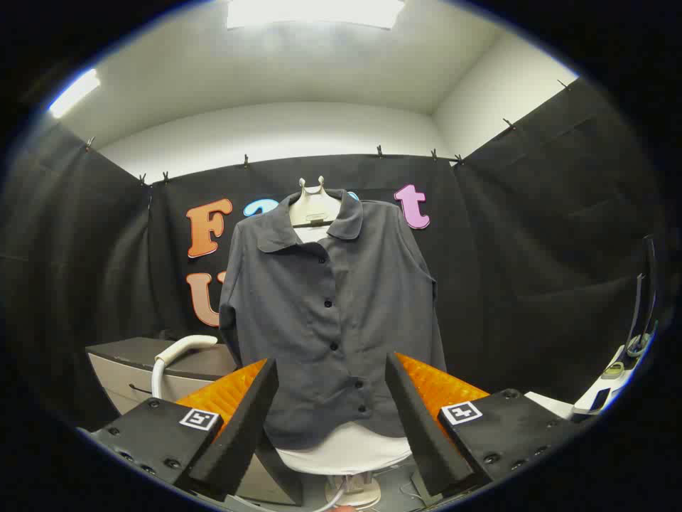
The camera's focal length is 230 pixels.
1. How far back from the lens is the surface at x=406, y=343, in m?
0.437 metres.
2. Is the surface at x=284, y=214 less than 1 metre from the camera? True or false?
True.
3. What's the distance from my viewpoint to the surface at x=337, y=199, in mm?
586 millimetres.
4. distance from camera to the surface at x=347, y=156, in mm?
1321 millimetres.
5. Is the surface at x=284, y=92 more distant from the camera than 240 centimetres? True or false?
False.
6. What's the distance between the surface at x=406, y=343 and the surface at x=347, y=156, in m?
1.285 metres.
